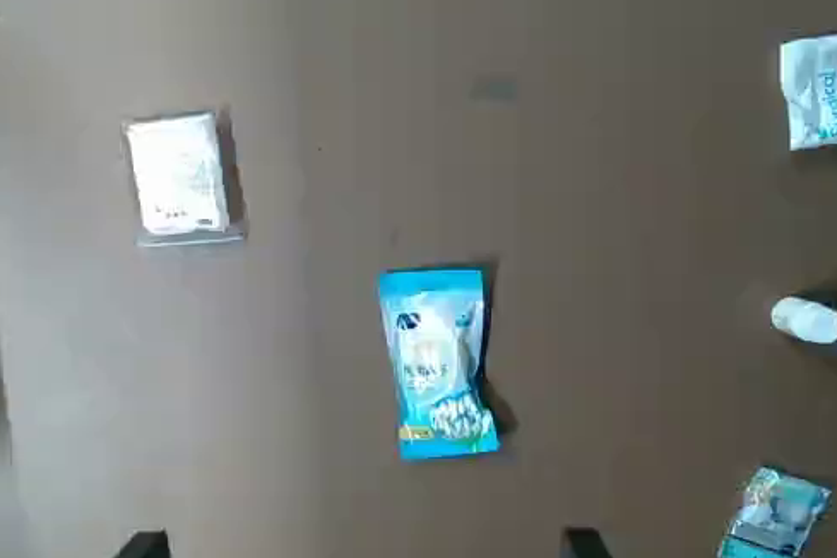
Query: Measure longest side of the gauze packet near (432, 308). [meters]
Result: About 0.172 m, I think.
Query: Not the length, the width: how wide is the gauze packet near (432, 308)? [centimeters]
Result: Around 7.8 cm, I'd say.
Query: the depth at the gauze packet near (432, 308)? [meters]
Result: About 0.595 m from the camera.
